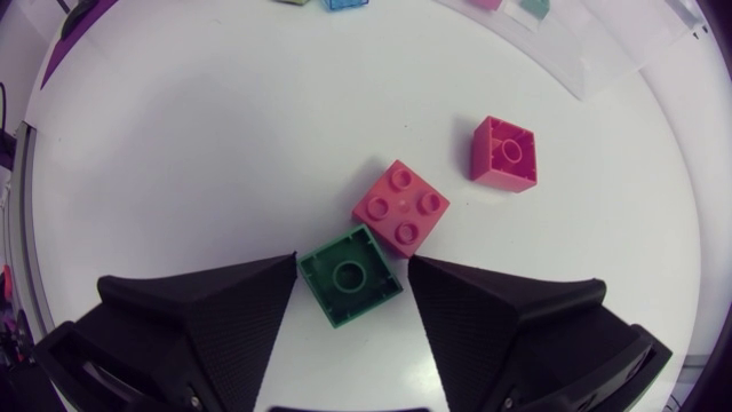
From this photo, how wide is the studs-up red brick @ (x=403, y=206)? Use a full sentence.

Edge to edge, the studs-up red brick @ (x=403, y=206) spans 3.1 centimetres.

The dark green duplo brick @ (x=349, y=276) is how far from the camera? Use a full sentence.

In camera coordinates, the dark green duplo brick @ (x=349, y=276) has a depth of 10.3 centimetres.

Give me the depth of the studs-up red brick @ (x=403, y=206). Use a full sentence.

The distance between the lens and the studs-up red brick @ (x=403, y=206) is 11.0 centimetres.

